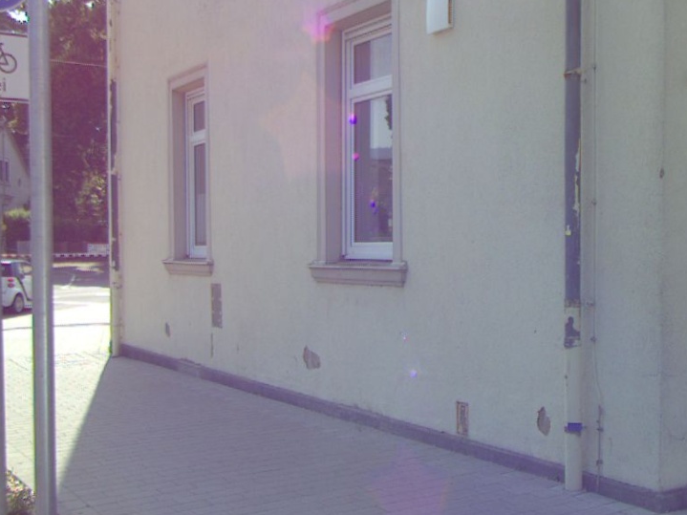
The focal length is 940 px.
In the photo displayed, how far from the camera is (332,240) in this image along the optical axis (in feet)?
29.7

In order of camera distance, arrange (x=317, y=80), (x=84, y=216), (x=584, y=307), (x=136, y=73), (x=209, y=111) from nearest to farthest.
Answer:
1. (x=584, y=307)
2. (x=317, y=80)
3. (x=209, y=111)
4. (x=136, y=73)
5. (x=84, y=216)

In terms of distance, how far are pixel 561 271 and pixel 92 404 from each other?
5.53 meters

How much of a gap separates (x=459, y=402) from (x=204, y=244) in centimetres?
518

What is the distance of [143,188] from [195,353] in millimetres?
2756

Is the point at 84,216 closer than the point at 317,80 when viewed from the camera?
No

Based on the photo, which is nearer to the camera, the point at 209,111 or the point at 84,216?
the point at 209,111

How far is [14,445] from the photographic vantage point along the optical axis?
772 centimetres

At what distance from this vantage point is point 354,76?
30.0 feet

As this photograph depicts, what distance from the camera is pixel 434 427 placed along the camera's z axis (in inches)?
291

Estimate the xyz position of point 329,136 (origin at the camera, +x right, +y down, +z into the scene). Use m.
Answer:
(-0.13, -1.11, 9.04)

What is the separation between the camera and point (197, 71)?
11616mm

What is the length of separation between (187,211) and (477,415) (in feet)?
22.3

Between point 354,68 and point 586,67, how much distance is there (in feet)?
11.6

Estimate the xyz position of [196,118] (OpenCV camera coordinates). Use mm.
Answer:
(-1958, -1777, 12817)

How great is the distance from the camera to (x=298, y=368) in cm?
946

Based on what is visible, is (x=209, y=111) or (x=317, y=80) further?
(x=209, y=111)

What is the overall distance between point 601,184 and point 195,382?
6308 millimetres

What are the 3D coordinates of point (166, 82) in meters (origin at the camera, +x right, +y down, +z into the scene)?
(-2.30, -2.20, 12.55)

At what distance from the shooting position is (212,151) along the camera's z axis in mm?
11296

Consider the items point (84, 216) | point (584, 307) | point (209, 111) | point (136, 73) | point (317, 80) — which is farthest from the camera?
point (84, 216)

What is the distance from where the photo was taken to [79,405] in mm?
9852

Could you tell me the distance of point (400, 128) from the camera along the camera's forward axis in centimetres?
778
